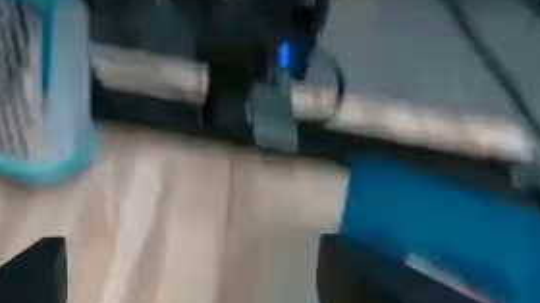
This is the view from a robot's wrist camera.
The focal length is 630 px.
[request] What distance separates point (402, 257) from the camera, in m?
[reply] Its depth is about 0.630 meters.
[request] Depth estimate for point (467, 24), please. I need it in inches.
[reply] Point (467, 24) sits about 156.7 inches away.
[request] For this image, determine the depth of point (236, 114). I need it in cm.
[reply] About 69.7 centimeters from the camera.
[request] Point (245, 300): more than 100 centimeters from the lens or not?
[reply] No.
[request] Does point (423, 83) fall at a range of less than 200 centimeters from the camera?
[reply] No.
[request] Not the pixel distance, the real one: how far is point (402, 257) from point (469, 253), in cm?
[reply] Best guess: 6.8 centimeters.
